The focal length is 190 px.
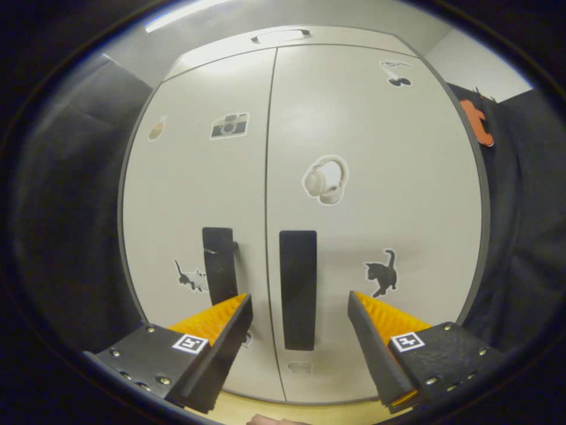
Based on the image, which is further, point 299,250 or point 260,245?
point 260,245

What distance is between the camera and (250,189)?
18.5 centimetres

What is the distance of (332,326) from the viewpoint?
0.546 ft

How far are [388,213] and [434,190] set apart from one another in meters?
0.06

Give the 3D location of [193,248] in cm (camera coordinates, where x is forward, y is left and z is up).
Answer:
(19.7, 10.4, -4.6)

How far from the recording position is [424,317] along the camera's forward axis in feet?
0.47

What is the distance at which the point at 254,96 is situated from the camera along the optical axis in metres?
0.19

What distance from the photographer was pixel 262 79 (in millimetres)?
190

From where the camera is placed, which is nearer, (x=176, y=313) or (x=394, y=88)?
(x=394, y=88)

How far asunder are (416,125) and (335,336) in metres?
0.28

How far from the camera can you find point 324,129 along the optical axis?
0.564 feet

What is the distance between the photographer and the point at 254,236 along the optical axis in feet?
0.60

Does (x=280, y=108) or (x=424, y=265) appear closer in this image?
(x=424, y=265)

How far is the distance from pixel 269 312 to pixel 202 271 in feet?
0.30

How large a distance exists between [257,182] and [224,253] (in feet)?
0.27

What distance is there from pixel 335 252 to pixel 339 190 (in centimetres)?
6.6

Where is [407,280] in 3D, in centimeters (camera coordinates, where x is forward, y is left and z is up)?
(15.0, -12.5, -7.8)

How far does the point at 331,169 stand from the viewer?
0.557ft

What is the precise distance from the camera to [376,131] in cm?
16.0

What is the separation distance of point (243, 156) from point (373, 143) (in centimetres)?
13.4

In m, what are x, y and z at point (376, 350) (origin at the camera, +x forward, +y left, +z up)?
(0.063, -0.046, -0.081)
